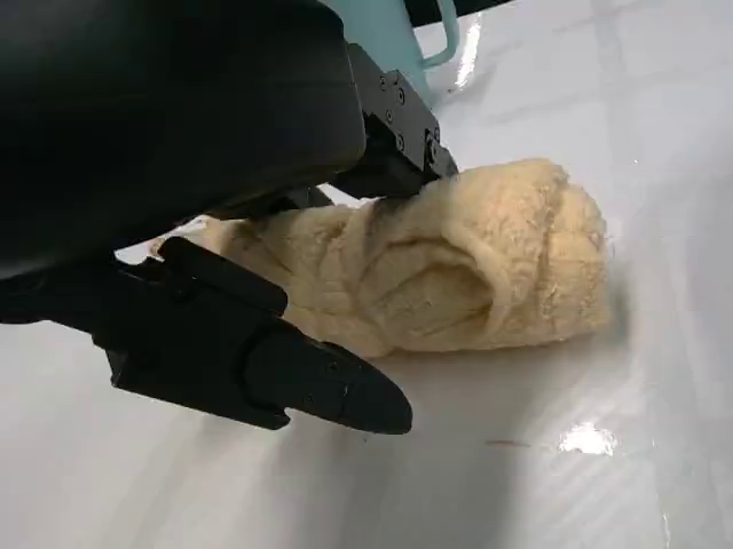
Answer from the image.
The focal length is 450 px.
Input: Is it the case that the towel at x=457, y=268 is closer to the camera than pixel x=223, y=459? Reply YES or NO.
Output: YES
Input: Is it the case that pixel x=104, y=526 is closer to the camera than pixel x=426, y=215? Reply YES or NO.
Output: NO
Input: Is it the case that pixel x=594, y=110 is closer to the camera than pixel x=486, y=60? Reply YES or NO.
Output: YES
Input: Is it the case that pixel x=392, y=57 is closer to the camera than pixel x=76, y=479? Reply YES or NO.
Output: NO
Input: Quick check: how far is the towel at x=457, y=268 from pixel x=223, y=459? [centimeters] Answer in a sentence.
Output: As the crow flies, the towel at x=457, y=268 to pixel x=223, y=459 is 13.0 cm.
